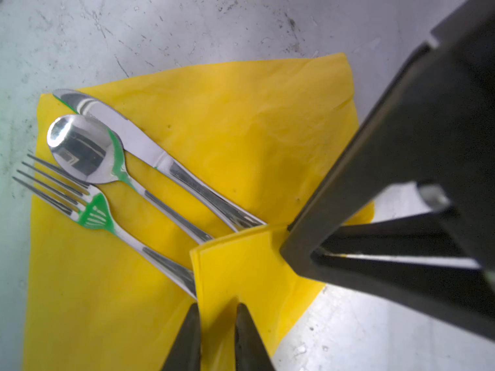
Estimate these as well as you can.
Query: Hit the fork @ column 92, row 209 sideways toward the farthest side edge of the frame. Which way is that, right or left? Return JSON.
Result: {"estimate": "right"}
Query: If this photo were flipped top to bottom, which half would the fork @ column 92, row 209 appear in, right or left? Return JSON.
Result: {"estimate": "left"}
